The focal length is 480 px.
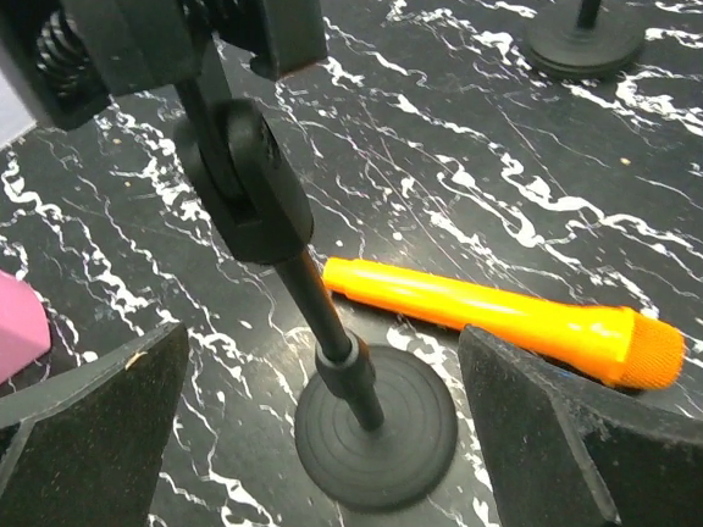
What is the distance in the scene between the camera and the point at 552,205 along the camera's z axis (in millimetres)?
393

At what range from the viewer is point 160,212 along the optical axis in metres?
0.46

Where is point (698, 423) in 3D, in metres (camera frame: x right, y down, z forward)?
(0.055, 0.025, 0.076)

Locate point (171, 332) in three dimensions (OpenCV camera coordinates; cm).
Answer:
(-5.0, 1.9, 13.1)

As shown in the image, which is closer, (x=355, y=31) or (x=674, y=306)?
(x=674, y=306)

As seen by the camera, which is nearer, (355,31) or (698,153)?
(698,153)

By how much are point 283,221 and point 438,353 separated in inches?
10.19

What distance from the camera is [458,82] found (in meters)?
0.48

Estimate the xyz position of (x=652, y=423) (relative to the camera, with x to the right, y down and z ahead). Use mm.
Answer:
(46, 25, 75)

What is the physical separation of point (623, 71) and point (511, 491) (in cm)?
47.0

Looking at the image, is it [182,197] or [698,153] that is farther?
[182,197]

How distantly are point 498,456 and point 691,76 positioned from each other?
471 millimetres

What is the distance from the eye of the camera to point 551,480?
9.0cm

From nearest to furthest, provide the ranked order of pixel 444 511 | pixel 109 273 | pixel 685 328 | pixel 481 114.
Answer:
pixel 444 511
pixel 685 328
pixel 109 273
pixel 481 114

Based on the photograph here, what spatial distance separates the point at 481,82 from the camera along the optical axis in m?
0.48

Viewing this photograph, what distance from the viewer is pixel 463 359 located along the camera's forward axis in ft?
0.49

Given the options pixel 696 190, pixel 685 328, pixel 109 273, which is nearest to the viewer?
pixel 685 328

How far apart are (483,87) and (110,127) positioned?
1.344 ft

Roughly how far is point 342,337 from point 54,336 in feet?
1.09

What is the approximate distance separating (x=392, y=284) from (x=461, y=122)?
0.20 metres

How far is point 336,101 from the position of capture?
49.7 cm

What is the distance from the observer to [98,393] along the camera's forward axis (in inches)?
3.47

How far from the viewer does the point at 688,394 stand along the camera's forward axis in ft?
1.01
